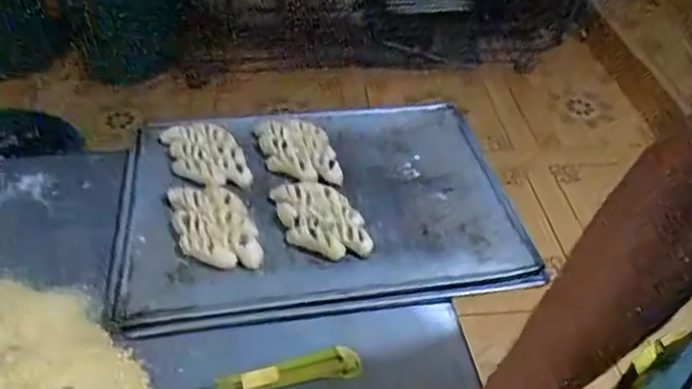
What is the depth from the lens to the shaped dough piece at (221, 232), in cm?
65.2
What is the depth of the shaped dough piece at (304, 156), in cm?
75.2
